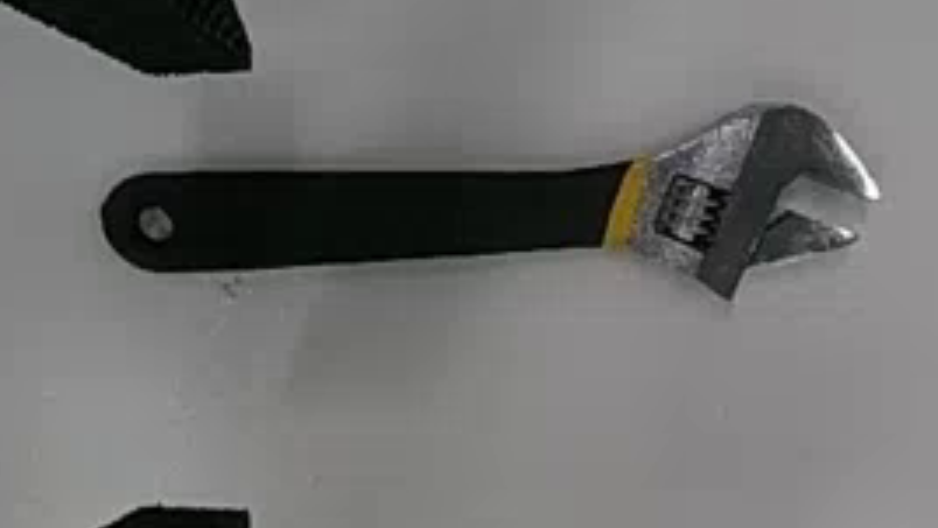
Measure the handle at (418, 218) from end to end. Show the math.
Actual span: about 12.7 cm
Endpoints: (106, 223), (607, 215)
Span in pixels = sqrt((607 - 106)^2 + (223 - 215)^2) = 501 px
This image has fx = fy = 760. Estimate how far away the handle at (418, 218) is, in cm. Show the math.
Distance from the camera = focal length * actual span / span in pixels = 760 * 12.7 / 501 = 19.3 cm
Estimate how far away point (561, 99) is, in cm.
19.4
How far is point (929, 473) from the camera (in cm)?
21.9
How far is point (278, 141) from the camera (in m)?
0.195
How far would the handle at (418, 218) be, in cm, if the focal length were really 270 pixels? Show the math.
Distance from the camera = focal length * actual span / span in pixels = 270 * 12.7 / 501 = 6.8 cm
